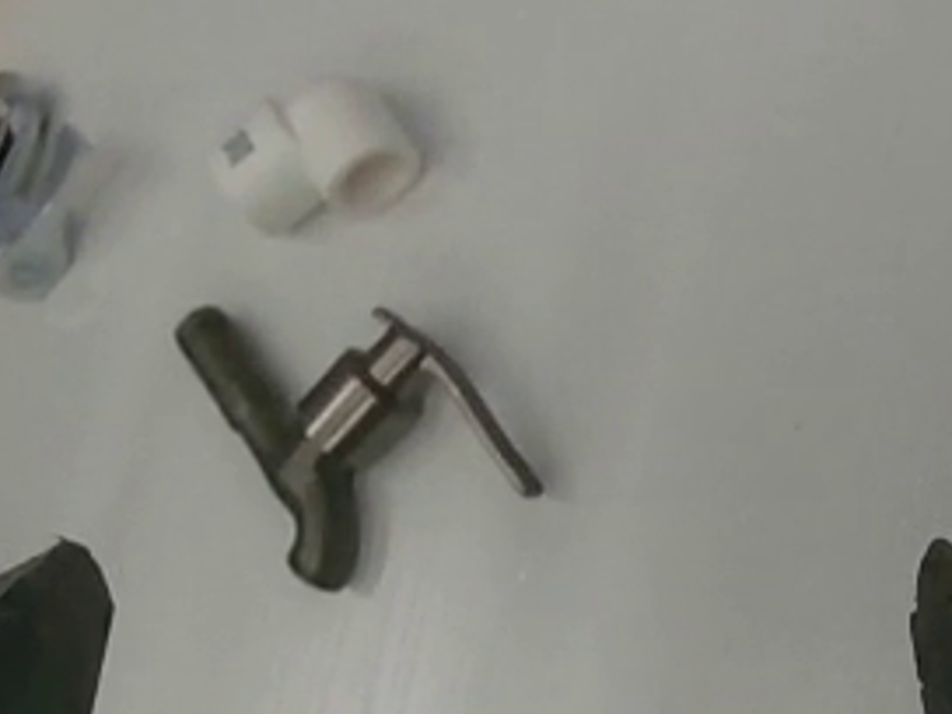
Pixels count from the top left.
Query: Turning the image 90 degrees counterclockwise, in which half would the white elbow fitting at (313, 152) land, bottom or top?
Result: bottom
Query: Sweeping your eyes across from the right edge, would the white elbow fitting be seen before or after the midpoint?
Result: after
